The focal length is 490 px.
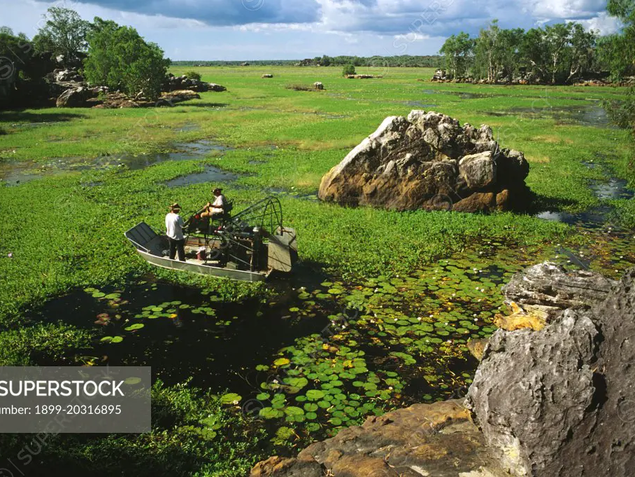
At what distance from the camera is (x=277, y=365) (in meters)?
9.48

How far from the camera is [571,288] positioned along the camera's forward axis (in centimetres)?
879

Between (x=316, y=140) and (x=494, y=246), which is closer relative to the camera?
(x=494, y=246)

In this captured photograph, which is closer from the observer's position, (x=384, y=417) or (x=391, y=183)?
(x=384, y=417)

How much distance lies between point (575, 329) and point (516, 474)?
1729 mm

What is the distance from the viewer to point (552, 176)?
2499 centimetres

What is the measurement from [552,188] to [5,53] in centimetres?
6123

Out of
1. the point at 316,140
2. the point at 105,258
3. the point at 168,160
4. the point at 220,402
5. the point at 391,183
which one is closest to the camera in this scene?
the point at 220,402

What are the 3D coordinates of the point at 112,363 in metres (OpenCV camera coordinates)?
(-3.94, 2.41, 9.36)

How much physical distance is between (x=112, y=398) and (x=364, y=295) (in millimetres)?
6211

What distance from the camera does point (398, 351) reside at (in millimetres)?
9999

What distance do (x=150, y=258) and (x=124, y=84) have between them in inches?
2158

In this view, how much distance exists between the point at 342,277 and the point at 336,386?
4709 mm

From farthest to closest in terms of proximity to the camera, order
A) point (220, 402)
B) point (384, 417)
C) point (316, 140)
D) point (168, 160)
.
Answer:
point (316, 140), point (168, 160), point (220, 402), point (384, 417)

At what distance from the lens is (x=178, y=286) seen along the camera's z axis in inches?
498

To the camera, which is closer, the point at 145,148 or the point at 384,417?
the point at 384,417

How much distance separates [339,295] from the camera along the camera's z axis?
12253 millimetres

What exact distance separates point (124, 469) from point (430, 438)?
4.21 meters

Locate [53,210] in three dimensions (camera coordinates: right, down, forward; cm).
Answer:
(-999, -106, 1834)

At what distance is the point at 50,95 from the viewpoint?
55.8 m

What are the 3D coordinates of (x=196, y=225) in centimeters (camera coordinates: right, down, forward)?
(-331, -35, 1337)

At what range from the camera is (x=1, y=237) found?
15261mm

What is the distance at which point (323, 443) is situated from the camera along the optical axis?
6794mm
